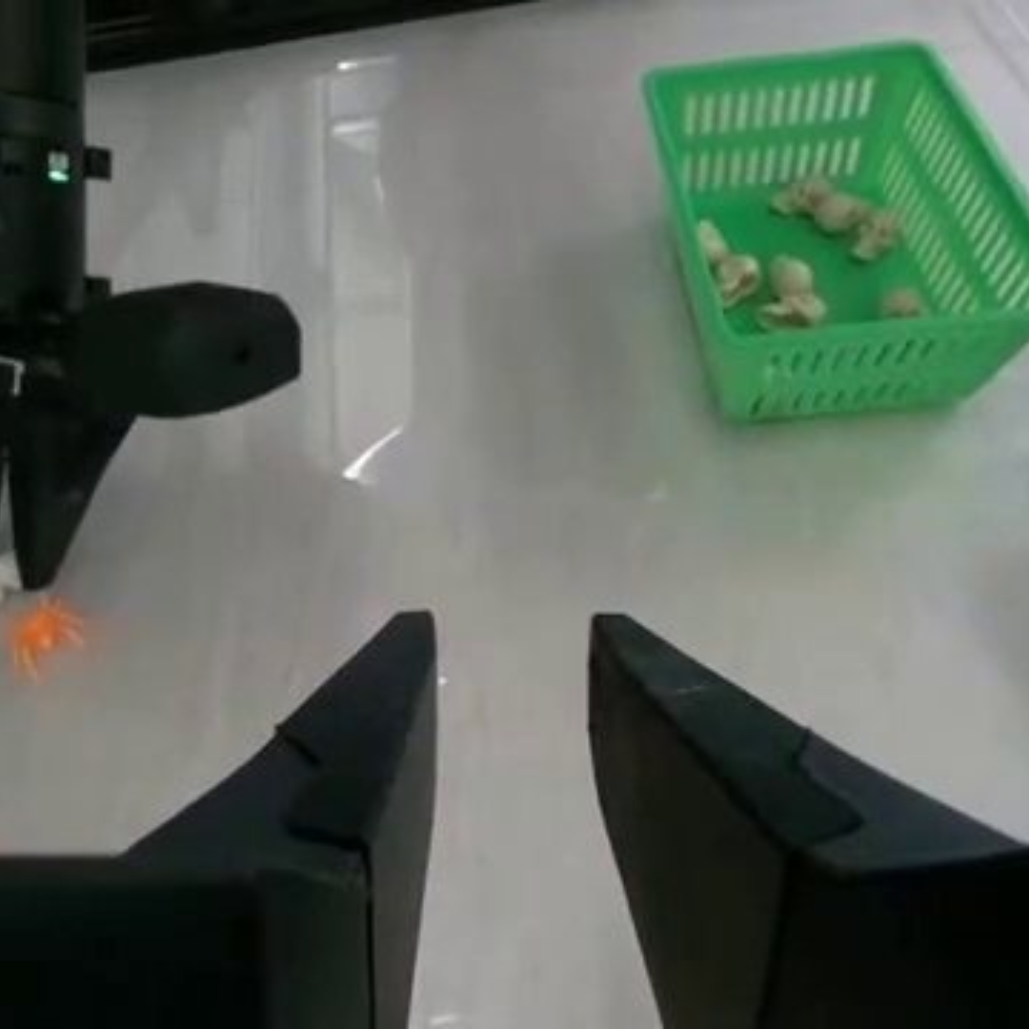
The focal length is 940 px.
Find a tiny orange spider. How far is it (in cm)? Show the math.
Pixel: (44, 627)
Edge pixels: (14, 663), (70, 614)
Size in the image = √((70 − 14)² + (663 − 614)²) = 74 px
Actual size ≈ 2.4 cm
Depth = focal length × actual size / size in the image = 940 × 2.4 / 74 = 30.5 cm
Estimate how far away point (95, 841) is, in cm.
27.7
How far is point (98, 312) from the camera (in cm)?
26.2
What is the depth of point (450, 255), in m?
0.405
